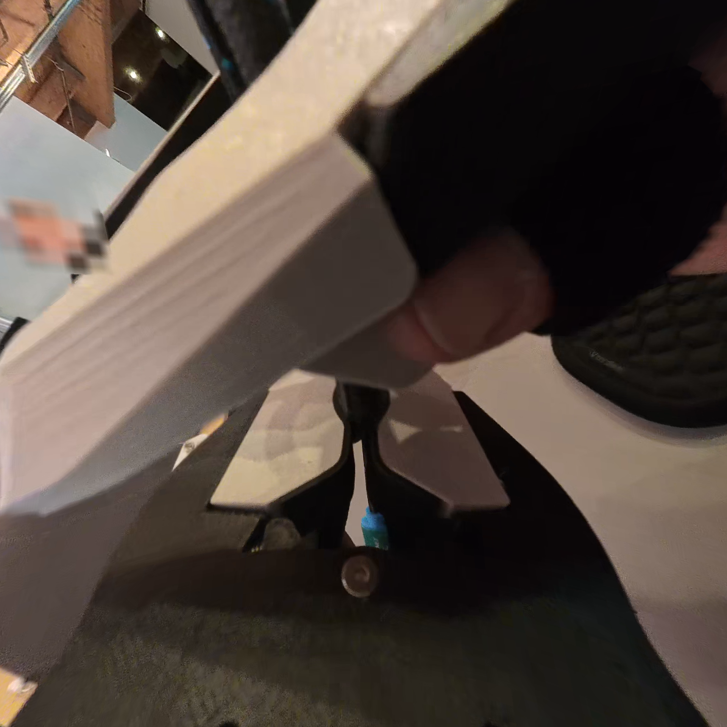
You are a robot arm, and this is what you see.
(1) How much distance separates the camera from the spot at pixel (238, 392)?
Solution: 36 mm
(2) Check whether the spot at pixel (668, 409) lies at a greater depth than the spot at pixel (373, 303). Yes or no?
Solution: Yes
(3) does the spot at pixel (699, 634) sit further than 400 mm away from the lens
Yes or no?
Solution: No
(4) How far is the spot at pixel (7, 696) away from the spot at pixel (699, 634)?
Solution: 531 mm
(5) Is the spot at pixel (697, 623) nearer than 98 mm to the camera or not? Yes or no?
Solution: No
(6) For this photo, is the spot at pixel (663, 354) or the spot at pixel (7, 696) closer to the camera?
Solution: The spot at pixel (663, 354)
